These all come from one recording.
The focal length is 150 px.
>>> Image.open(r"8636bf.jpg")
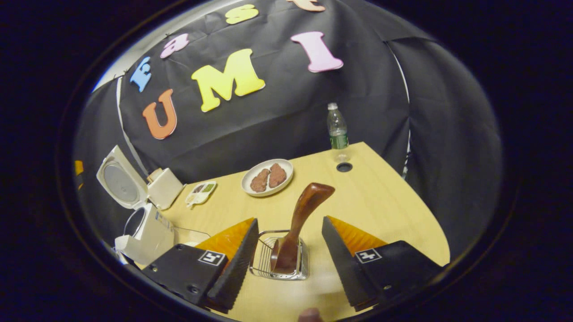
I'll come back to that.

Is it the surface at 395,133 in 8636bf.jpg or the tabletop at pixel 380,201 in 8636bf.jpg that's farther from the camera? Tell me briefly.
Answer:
The surface at 395,133 in 8636bf.jpg, I'd say.
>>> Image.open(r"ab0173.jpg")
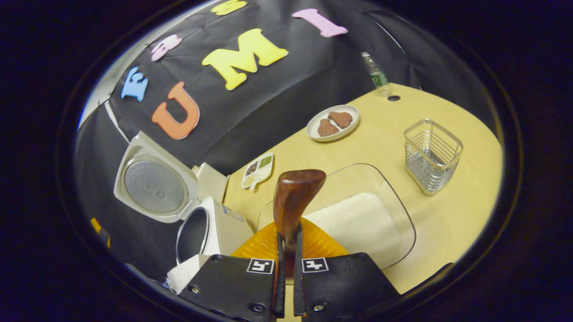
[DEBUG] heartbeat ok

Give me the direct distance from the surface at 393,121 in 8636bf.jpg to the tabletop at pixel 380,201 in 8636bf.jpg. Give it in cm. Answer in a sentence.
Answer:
They're about 60.3 cm apart.
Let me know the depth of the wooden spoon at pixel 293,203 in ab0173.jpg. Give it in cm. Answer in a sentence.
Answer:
It's roughly 9.1 cm from the lens.
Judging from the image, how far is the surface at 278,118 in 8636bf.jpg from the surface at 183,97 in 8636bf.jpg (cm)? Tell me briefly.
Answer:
About 55.8 cm, straight-line.
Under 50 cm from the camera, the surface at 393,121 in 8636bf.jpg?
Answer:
No.
